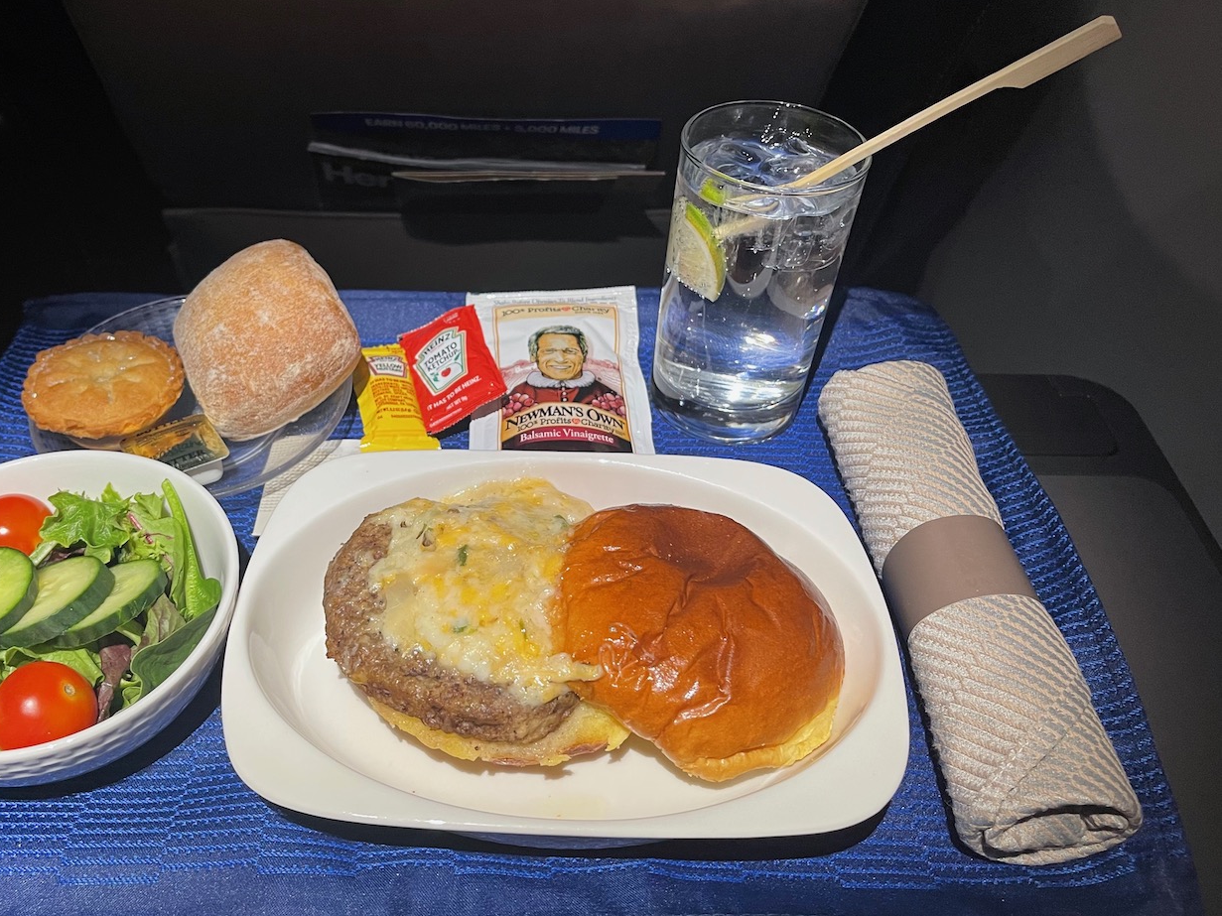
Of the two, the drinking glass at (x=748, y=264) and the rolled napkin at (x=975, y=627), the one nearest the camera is the rolled napkin.
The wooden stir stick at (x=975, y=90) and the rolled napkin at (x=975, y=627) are 168 mm apart.
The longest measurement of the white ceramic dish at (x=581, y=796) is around 202 mm.
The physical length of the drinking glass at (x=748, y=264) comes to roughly 127 mm.
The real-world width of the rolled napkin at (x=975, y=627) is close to 43 mm.
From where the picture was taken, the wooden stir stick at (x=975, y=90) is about 329 mm away.
